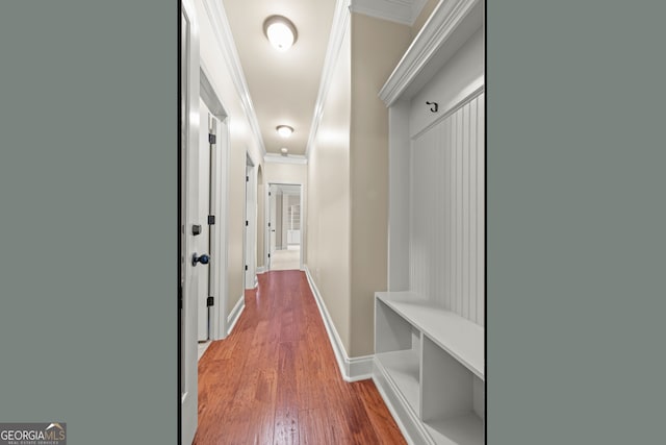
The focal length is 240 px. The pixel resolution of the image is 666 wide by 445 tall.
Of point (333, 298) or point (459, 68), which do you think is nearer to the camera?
point (459, 68)

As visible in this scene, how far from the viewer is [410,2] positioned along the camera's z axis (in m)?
1.56

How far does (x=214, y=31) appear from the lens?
1757mm

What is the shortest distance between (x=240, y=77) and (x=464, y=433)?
319cm

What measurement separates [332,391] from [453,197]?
4.21 ft

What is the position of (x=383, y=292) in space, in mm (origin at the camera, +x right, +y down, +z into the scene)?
(331, 457, 1547)

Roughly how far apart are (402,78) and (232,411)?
6.60 ft

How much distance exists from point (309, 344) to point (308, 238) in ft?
9.61

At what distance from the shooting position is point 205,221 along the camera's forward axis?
6.58 feet

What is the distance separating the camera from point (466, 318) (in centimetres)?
108

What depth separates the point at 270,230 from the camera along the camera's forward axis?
5.41 m

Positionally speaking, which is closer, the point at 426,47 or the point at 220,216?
the point at 426,47

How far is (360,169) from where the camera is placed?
60.2 inches

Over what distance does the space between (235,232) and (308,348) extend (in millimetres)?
1340

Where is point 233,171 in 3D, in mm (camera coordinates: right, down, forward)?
(-998, -512, 2369)

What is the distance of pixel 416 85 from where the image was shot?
1373 mm

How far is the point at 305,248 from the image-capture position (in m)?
5.27

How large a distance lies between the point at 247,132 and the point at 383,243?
2.43 metres

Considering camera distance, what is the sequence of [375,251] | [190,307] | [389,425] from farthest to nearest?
[375,251] → [389,425] → [190,307]

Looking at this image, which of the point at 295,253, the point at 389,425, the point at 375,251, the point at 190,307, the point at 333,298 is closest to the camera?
the point at 190,307

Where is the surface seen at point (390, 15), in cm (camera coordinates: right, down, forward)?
(39, -138, 157)

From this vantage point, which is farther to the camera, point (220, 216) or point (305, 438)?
point (220, 216)

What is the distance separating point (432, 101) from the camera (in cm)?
129
